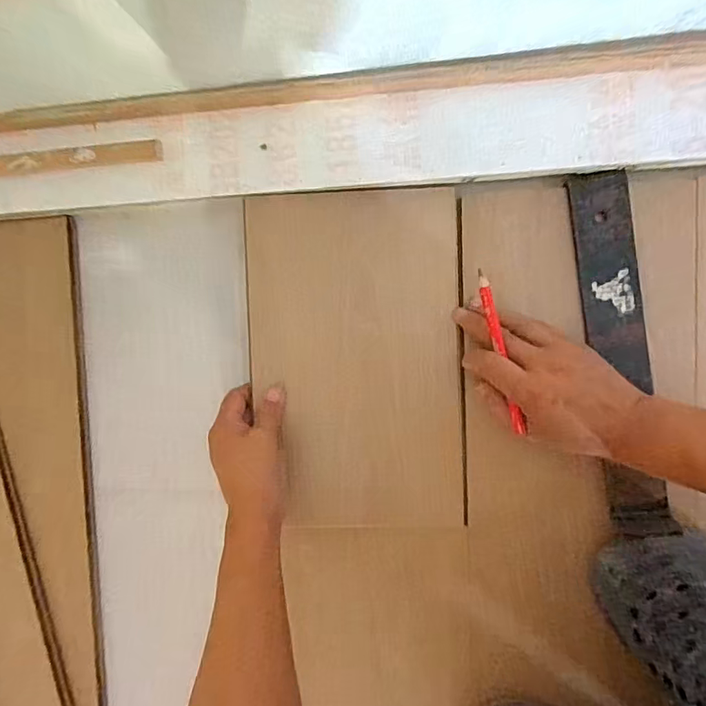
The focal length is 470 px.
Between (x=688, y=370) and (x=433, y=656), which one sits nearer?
(x=688, y=370)

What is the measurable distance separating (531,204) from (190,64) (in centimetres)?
31.6

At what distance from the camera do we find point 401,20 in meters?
0.40

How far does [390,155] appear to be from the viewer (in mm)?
440

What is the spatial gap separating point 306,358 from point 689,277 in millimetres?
358

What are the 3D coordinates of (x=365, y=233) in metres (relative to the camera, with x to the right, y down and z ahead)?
(0.012, -0.117, 0.461)

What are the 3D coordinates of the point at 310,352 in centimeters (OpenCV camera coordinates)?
(-4.2, 0.0, 46.7)

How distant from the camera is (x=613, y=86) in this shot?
0.40m

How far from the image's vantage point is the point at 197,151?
1.483 ft

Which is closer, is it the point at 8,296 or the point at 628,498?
the point at 628,498

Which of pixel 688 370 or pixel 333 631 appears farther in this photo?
pixel 333 631

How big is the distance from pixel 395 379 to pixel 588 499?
216 millimetres

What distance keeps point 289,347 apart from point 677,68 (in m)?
0.41

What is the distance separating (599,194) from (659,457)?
231 millimetres

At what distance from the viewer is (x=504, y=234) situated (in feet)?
1.47

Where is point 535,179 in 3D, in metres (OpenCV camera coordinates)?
(0.167, -0.159, 0.432)

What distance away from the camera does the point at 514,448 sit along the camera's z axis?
18.10 inches

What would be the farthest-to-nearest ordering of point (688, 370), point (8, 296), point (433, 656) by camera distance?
point (8, 296), point (433, 656), point (688, 370)

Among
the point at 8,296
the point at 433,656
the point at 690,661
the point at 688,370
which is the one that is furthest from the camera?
the point at 8,296

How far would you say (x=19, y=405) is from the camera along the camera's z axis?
1.782 feet

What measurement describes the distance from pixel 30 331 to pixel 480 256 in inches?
19.98

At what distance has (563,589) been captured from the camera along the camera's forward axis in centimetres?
45.9

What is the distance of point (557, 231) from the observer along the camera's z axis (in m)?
0.44
